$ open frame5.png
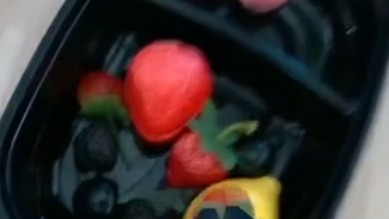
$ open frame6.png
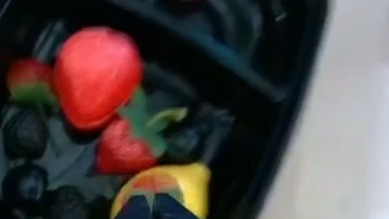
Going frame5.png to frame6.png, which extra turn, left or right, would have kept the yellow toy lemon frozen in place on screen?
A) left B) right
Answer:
A
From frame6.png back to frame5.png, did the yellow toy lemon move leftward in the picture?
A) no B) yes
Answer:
A
